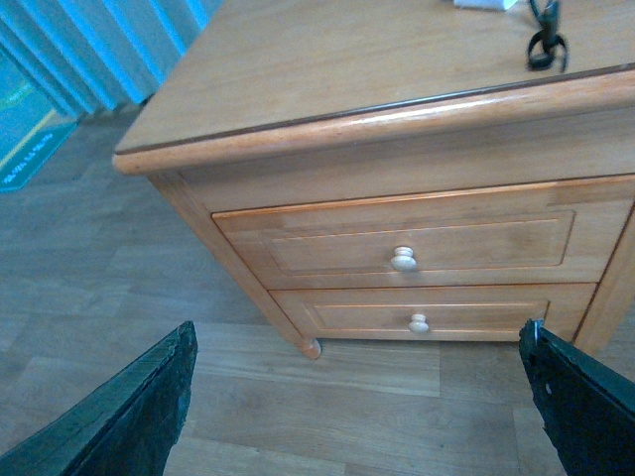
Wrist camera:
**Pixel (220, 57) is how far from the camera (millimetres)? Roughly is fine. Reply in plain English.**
419 mm, roughly.

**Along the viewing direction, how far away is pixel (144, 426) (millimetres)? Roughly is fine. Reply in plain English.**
76 mm from the camera.

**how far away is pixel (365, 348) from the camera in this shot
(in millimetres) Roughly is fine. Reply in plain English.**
I'd say 697 mm.

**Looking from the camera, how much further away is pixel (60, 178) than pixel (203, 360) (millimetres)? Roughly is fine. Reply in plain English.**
It's 686 mm deeper.

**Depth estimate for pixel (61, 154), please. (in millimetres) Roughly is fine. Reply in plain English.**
The depth is 1608 mm.

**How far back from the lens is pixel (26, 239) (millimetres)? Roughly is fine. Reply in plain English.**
I'd say 1279 mm.

